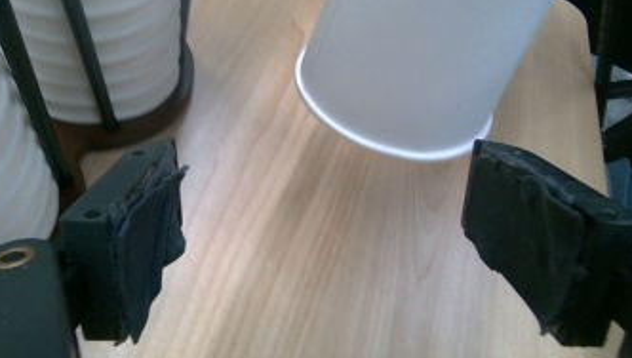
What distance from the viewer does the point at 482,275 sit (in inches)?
9.68

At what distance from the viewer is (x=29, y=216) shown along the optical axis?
152 mm

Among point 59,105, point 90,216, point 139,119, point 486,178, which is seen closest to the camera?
point 90,216

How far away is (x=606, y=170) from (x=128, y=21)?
0.35 metres

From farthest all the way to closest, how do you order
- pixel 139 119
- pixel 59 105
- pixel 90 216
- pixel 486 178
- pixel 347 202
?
pixel 347 202
pixel 139 119
pixel 59 105
pixel 486 178
pixel 90 216

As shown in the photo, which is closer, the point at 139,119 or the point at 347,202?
the point at 139,119

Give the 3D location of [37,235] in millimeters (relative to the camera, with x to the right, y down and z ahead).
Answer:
(-116, 24, 163)

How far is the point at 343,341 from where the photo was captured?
20.4 centimetres

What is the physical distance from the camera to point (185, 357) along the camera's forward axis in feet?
0.59

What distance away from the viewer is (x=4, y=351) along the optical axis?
4.7 cm

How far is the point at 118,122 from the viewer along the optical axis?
206 millimetres

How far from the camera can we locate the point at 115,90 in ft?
0.61

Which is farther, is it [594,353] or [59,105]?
[594,353]

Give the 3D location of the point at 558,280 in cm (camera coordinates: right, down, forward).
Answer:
(4.0, 1.7, 7.3)

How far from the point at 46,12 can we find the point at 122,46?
0.106ft

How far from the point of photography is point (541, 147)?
1.029ft

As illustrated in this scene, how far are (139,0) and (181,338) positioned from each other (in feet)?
0.48

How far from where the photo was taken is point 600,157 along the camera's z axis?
1.075 feet

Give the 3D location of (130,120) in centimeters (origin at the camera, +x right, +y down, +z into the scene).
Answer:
(-9.9, -3.1, 21.1)

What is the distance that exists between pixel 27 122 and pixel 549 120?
1.123 feet

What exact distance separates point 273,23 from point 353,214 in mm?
154

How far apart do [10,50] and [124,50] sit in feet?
0.20

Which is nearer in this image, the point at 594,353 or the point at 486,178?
the point at 486,178
